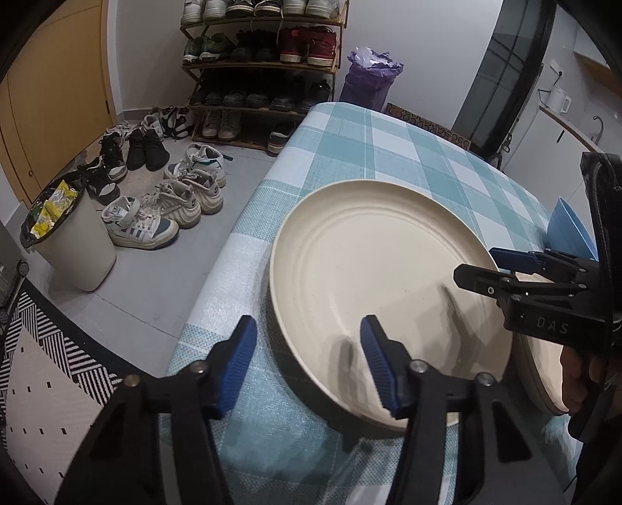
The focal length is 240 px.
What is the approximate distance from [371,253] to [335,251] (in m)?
0.03

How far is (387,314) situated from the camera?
0.15m

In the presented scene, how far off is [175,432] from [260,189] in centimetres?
19.6

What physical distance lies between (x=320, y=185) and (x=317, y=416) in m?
0.20

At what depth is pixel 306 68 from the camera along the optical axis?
68.5 cm

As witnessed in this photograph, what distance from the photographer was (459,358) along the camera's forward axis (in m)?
0.14

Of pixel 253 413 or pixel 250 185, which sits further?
pixel 250 185

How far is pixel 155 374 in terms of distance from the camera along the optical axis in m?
0.45

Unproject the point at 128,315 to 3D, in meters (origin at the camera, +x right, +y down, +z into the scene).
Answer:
(-0.501, 0.159, 0.511)

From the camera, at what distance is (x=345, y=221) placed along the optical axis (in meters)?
0.19

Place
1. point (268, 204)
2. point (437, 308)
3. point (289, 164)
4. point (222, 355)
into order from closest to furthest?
point (222, 355), point (437, 308), point (268, 204), point (289, 164)

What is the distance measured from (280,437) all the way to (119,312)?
666mm

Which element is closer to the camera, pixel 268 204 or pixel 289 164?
pixel 268 204

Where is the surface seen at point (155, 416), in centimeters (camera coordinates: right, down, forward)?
(-5.5, 5.7, 5.8)

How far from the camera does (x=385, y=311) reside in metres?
0.15

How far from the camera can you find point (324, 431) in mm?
106

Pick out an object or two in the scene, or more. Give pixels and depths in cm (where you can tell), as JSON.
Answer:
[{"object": "shoe rack", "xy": [264, 65], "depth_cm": 68.1}, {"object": "purple bag", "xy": [369, 78], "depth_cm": 61.6}, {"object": "large cream plate", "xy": [389, 288], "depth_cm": 16.5}, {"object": "white waste bin", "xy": [74, 241]}, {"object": "smaller cream plate", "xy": [540, 373]}, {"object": "checked table", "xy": [373, 155], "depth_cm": 28.6}]

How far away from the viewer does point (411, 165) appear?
29.6cm
